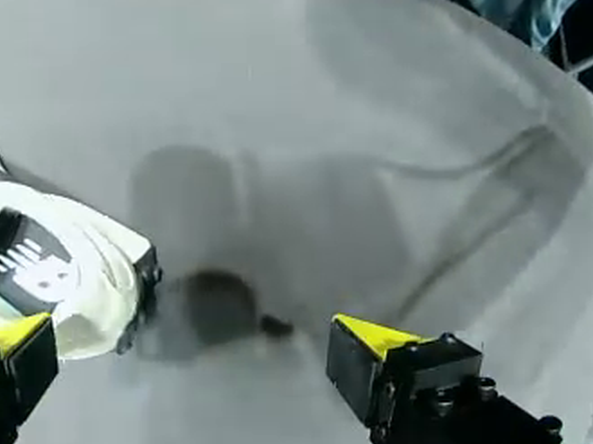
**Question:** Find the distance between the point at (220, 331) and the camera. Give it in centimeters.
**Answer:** ~25.7cm

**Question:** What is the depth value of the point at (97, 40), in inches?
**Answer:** ~9.4in

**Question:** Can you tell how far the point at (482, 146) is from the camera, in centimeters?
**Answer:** ~33.5cm

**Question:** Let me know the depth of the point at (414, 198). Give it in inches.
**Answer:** ~12.1in

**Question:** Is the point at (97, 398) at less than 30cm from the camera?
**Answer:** Yes

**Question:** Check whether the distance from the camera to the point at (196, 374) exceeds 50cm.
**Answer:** No

